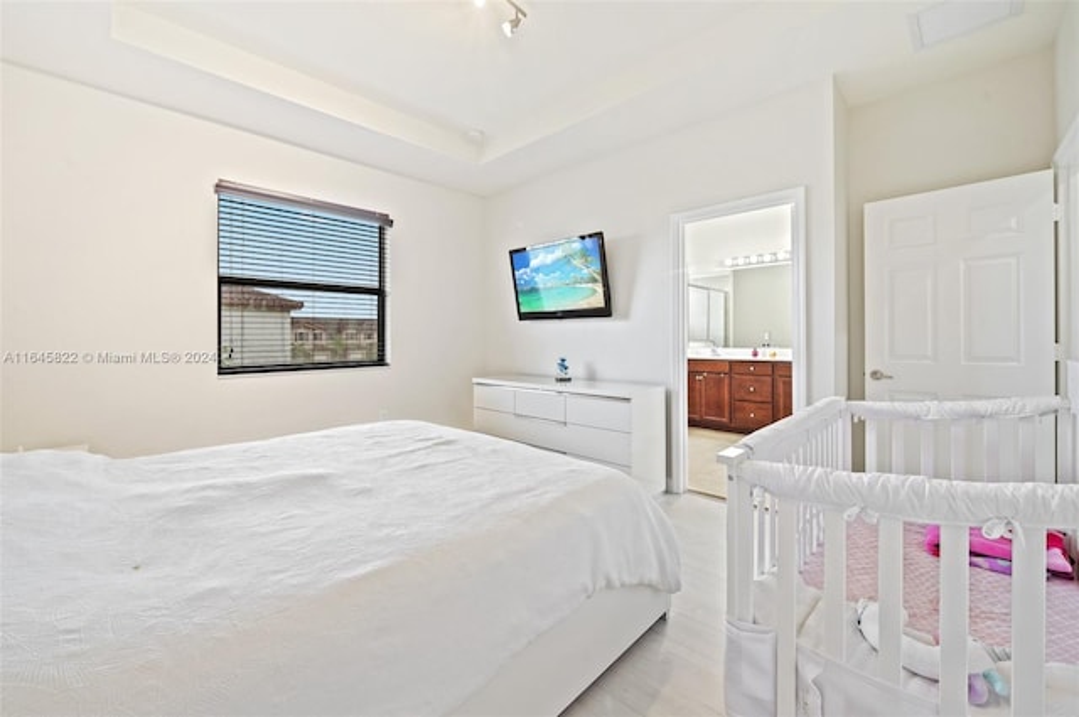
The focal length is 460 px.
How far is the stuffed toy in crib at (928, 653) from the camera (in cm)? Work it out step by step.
Edge pixels: (857, 629), (1009, 687)
Physical size: about 37.9 cm
Apparent size = sqrt((1009 - 857)^2 + (687 - 629)^2) = 163 px
Depth = focal length * physical size / apparent size = 460 * 37.9 / 163 = 107.0 cm
